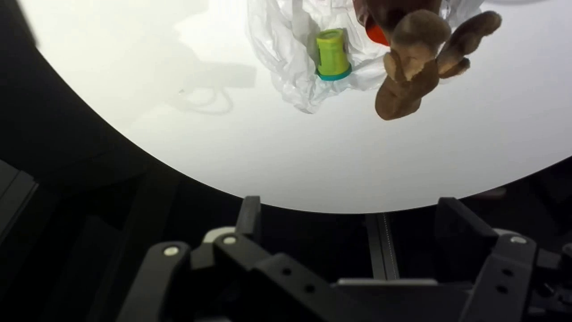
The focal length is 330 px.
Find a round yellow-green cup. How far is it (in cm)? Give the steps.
Location: (334, 67)
Opposite edges: (333, 29), (333, 80)
Span in the image = 80 − 29 = 51 px
True span ≈ 6.6 cm
Depth = focal length × true span / span in the image = 330 × 6.6 / 51 = 42.7 cm
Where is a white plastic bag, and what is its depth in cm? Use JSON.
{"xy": [287, 21], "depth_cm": 38.5}
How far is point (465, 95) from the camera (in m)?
0.54
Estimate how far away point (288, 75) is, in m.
0.45
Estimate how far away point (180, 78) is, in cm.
52.9
